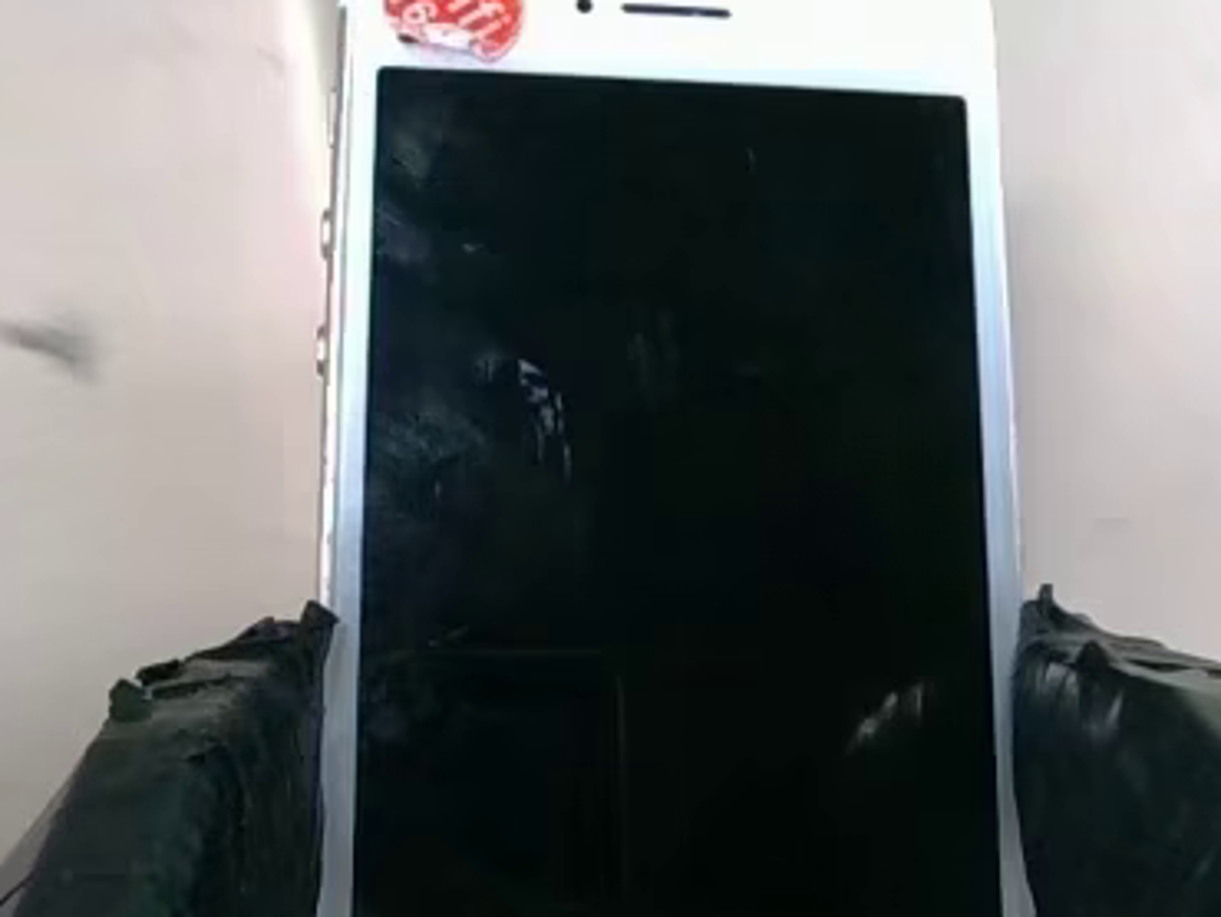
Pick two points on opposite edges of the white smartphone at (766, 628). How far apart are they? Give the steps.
True size ≈ 5.1 cm
Edge pixels: (334, 628), (1018, 628)
Size in pixels = 1018 - 334 = 684 px
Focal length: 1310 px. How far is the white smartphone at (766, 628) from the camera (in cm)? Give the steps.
Depth = focal length × true size / size in pixels = 1310 × 5.1 / 684 = 9.8 cm
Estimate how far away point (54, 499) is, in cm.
10.6
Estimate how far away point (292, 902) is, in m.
0.084
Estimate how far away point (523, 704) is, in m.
0.095
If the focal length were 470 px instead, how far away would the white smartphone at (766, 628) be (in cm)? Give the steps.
Depth = focal length × true size / size in pixels = 470 × 5.1 / 684 = 3.5 cm
